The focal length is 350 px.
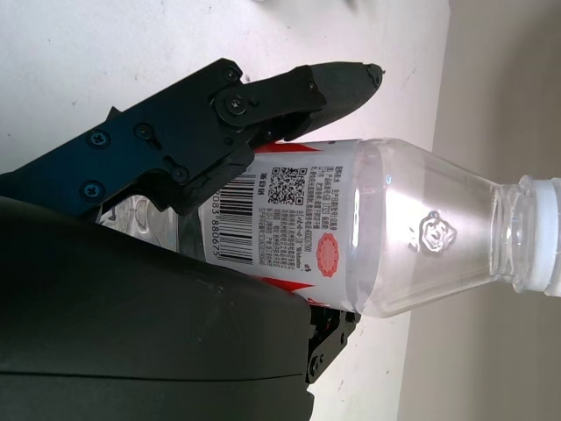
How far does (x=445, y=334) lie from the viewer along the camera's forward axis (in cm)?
64.4

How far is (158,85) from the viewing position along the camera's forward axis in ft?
0.566

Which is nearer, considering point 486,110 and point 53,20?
point 53,20

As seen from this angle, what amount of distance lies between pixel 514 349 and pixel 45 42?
764mm

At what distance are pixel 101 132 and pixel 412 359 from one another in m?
0.701

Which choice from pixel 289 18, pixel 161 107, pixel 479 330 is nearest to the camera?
pixel 161 107

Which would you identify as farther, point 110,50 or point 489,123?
point 489,123

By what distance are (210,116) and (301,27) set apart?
0.787ft

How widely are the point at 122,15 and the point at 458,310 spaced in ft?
2.266

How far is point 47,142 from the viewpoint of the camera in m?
0.134

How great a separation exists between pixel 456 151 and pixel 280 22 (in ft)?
2.080

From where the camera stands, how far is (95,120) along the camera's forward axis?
0.488ft

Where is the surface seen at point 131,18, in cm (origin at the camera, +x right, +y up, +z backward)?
(-7.3, 9.0, -15.9)

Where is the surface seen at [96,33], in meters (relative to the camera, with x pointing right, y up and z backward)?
(-0.082, 0.076, -0.147)

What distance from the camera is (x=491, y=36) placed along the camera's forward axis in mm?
781

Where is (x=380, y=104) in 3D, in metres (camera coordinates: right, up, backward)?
(0.122, 0.139, -0.449)

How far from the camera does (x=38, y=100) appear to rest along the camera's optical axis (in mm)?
131

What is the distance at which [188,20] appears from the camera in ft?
0.606

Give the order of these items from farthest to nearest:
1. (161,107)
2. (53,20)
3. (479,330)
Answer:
(479,330) > (53,20) > (161,107)

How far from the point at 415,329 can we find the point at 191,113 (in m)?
0.680

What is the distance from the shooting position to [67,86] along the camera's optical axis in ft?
0.456

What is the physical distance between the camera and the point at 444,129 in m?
0.777
